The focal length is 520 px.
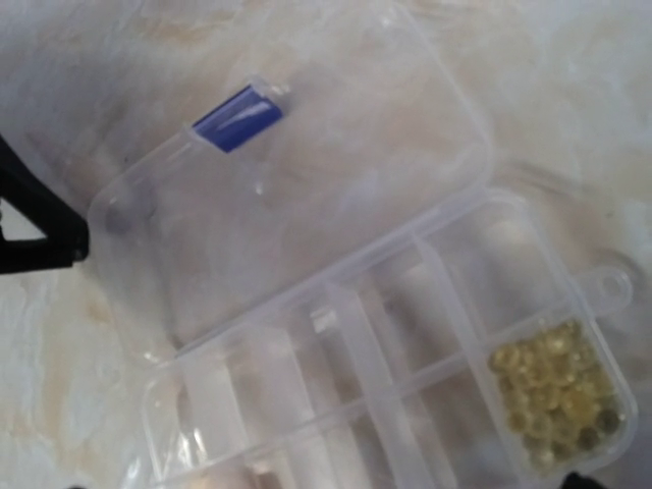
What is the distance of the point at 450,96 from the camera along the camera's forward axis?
14.7 centimetres

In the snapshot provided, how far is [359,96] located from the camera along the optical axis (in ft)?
0.54

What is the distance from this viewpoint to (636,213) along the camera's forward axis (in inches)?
4.47

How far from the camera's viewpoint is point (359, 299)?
14.5 centimetres

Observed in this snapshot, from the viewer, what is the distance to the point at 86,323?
0.666 ft

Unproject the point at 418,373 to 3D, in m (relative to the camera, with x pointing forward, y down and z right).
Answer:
(0.131, 0.033, 0.025)

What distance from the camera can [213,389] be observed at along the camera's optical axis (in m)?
0.16

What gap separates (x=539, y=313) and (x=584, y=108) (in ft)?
0.18

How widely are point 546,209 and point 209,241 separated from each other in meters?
0.11

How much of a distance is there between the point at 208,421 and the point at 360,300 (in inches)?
2.52

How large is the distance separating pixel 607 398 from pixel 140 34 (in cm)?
25.2

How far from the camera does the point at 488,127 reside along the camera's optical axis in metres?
0.14

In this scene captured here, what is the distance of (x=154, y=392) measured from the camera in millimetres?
174

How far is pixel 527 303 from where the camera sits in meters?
0.12

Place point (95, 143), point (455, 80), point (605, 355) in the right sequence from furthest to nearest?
point (95, 143) > point (455, 80) > point (605, 355)

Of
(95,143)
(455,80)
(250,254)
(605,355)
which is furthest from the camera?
(95,143)

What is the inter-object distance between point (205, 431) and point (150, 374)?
0.108 feet

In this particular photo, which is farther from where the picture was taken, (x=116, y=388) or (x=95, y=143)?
(x=95, y=143)

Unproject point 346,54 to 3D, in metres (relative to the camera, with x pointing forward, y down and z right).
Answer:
(0.172, -0.065, 0.009)

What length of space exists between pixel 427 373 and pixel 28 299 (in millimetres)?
198

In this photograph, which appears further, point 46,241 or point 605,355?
point 46,241

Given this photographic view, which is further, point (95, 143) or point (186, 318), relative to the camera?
point (95, 143)

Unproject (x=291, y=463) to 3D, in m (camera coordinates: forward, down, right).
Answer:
(0.141, 0.062, -0.008)
